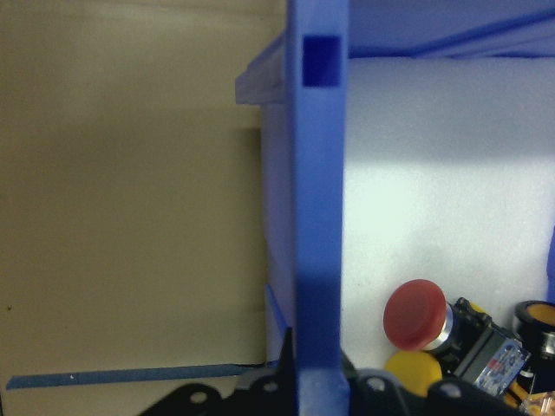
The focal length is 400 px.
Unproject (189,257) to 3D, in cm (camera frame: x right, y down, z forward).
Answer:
(-6.2, 3.4, 27.2)

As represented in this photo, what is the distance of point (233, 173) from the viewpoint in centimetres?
26.5

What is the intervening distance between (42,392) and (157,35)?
0.823 feet

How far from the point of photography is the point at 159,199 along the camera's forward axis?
26.1 cm

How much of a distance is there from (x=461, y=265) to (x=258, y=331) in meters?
0.159

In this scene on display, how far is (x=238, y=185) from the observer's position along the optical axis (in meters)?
0.267

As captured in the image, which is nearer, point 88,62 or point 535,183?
point 88,62

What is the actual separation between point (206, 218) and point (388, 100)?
0.465ft

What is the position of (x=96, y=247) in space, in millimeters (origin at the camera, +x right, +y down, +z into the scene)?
(-120, 26, 260)

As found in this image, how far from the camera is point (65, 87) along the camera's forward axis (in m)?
0.239

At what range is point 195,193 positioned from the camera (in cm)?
26.4

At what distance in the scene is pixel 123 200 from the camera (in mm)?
257

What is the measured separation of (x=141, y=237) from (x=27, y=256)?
7.2 cm

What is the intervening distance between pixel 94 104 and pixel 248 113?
0.093 metres

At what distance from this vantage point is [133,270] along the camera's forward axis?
0.267 m

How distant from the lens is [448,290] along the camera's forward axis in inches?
11.96

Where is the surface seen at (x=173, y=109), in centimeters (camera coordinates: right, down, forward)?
(-6.8, -6.1, 25.1)

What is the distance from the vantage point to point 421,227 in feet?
0.941

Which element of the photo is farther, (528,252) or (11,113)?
(528,252)

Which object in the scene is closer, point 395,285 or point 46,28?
point 46,28

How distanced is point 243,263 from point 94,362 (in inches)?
4.82
